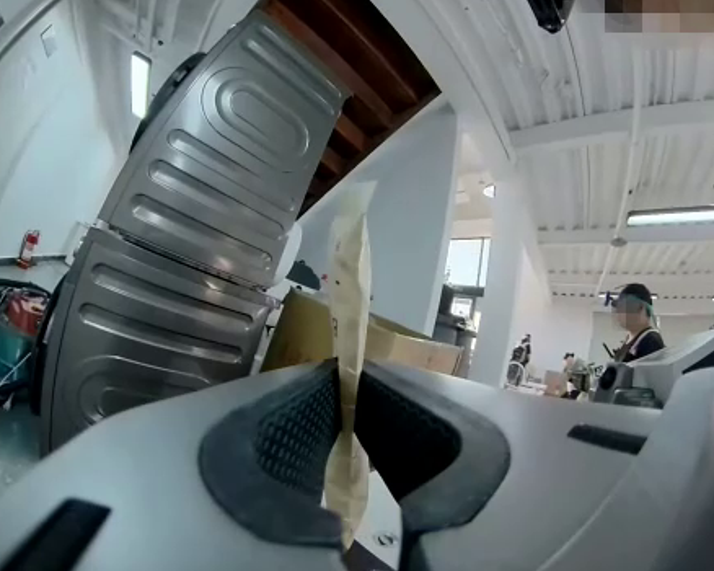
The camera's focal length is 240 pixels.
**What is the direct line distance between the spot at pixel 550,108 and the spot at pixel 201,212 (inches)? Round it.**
Around 92 inches.

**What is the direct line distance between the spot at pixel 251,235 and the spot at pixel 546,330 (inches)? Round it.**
Around 248 inches.

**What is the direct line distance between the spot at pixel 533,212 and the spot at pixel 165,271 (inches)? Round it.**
Around 145 inches.

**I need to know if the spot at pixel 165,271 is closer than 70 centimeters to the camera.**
Yes.

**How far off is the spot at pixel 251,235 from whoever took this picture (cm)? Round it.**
Around 62 centimeters.

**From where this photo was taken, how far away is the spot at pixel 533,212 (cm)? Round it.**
Around 275 centimeters.

